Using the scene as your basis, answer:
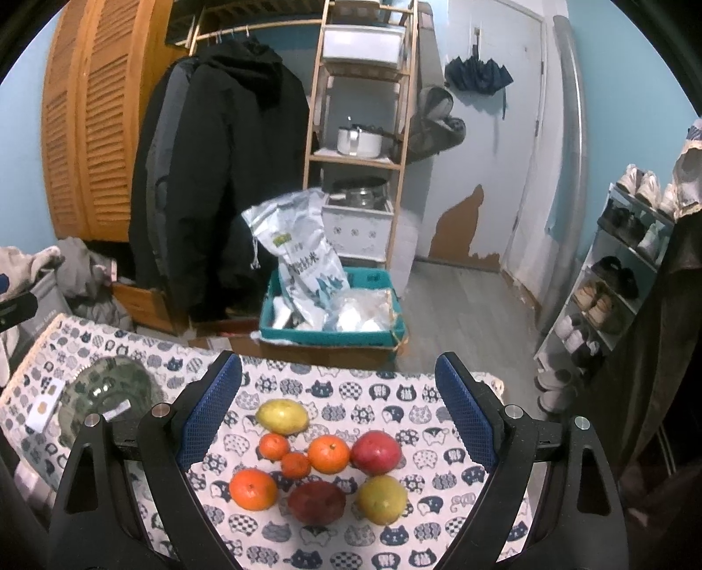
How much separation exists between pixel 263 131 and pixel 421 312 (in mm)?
1054

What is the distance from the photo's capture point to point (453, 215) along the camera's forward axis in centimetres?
156.4

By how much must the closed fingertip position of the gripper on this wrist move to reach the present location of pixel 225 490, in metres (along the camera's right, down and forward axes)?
(-0.165, 0.262, 0.150)

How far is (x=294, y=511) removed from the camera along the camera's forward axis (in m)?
0.24

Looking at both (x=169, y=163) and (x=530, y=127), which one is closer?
(x=169, y=163)

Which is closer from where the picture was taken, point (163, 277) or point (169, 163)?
point (169, 163)

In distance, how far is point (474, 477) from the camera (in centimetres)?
31.1

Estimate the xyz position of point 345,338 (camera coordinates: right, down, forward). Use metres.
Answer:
(0.014, 0.126, 0.620)

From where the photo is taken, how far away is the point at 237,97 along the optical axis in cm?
53.5

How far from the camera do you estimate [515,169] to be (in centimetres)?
134.2

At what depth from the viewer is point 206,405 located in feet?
0.25

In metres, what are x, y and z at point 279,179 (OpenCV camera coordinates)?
(-0.168, -0.293, 0.707)

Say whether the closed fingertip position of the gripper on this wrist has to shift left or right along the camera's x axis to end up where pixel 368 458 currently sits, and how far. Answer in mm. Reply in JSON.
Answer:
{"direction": "right", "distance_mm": 39}

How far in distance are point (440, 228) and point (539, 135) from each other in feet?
3.16

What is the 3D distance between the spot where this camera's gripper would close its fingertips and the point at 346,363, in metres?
0.57

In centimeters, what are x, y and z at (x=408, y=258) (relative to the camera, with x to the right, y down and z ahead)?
(31.6, -11.7, 121.8)

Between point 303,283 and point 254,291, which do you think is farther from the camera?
point 254,291

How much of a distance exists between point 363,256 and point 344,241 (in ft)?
0.26

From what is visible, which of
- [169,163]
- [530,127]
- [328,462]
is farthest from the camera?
[530,127]

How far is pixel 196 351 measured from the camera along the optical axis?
0.48 meters

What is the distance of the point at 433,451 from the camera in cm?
37.0

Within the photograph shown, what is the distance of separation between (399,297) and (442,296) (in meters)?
0.28

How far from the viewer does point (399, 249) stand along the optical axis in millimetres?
1193

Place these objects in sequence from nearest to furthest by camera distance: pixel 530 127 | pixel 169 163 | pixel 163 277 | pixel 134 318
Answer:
pixel 169 163
pixel 163 277
pixel 134 318
pixel 530 127

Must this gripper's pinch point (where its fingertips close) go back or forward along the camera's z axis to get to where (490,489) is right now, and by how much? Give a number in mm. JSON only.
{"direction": "back", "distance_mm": 85}

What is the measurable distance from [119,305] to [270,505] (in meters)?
1.06

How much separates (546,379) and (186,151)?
4.912ft
